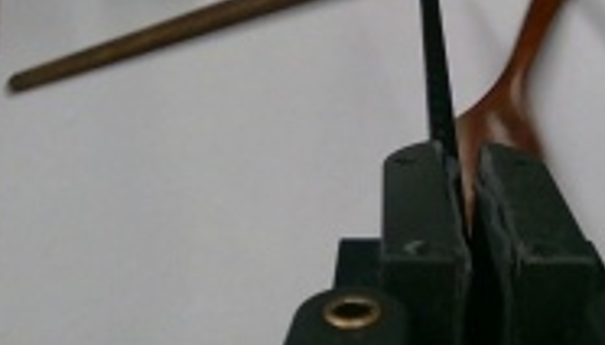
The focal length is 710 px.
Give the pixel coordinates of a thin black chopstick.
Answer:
[430,24]

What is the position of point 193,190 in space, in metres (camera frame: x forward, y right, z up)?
(0.247, -0.036, -0.006)

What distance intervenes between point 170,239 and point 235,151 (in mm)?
39

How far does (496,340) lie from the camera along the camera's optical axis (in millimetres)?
78

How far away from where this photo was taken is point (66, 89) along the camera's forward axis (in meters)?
0.296

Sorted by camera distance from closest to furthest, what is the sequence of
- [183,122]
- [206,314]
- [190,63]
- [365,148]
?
[206,314] < [365,148] < [183,122] < [190,63]

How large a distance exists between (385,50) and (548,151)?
7.7cm

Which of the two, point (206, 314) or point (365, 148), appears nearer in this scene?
point (206, 314)

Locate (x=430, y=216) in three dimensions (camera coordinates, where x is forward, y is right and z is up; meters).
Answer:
(0.081, 0.015, -0.005)

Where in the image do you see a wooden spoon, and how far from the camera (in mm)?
(518,47), 239 mm

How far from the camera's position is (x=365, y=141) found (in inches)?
9.54

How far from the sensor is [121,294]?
0.227m

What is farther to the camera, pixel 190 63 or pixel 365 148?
pixel 190 63

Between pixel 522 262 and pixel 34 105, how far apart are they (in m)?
0.260

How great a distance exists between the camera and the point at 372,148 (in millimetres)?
240

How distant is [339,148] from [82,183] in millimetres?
92

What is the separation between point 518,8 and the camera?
0.264m

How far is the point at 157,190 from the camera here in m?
0.251

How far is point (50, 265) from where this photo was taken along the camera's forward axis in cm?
24.1
